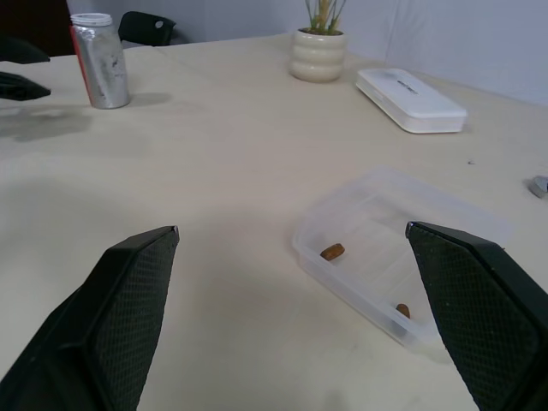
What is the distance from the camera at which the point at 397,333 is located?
0.198 meters

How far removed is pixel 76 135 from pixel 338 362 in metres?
0.375

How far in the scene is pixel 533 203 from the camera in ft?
1.025

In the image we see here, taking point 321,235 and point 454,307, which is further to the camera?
point 321,235

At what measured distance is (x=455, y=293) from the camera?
7.7 centimetres

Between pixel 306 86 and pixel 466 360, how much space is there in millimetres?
547

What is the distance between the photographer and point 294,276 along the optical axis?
0.233 m

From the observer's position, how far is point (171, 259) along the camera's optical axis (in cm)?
9.8

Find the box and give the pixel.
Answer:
(390, 257)

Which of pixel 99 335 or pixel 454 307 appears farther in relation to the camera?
pixel 454 307

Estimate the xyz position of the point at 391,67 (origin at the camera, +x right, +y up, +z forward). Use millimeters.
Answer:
(269, 303, 716)

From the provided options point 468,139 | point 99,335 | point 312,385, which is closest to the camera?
point 99,335

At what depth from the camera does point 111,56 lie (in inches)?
15.98

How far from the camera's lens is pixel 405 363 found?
0.603ft

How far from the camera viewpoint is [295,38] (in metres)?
0.563

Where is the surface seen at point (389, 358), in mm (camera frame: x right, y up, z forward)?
(69, -86, 187)

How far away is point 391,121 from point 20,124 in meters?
0.483

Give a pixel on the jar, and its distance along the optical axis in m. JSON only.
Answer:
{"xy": [99, 62], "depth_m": 0.402}

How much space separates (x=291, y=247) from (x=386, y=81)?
0.376 meters
